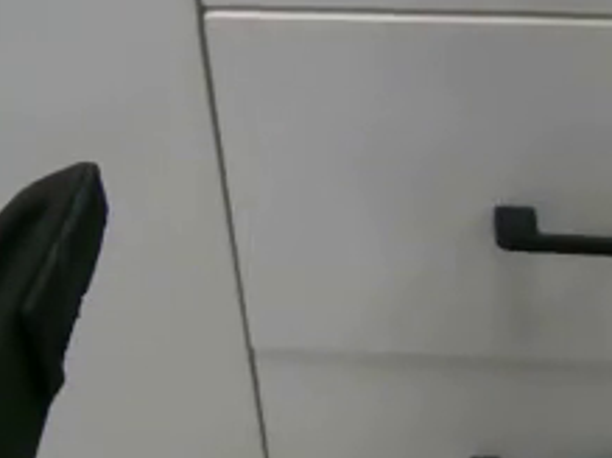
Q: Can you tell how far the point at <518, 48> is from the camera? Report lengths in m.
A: 0.386 m
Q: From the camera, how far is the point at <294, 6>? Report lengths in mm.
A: 390 mm
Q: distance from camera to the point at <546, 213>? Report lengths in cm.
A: 43.8 cm
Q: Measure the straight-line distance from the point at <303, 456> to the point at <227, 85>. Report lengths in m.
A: 0.265 m
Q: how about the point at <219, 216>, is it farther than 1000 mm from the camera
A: No
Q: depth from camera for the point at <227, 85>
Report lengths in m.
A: 0.417 m
